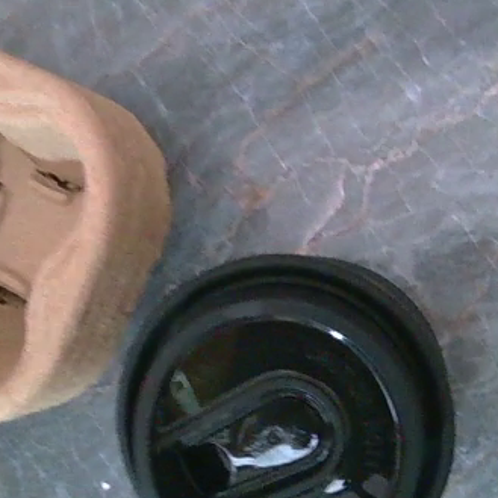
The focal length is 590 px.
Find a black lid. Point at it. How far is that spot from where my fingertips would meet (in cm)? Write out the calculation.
Where the fingertips would meet: pixel (244, 471), depth ≈ 9.3 cm
Black lid: pixel (288, 429), depth ≈ 14.4 cm
Ahead = object depth − fingertip depth = 14.4 − 9.3 = 5.1 cm
Right of the fingertips ≈ 1.1 cm
Down from the fingertips ≈ 0.9 cm
Distance = √(ahead² + right² + down²) = √(5.1² + 1.1² + 0.9²) = 5.3 cm
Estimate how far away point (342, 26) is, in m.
0.204
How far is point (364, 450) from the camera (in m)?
0.140
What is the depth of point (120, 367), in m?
0.228
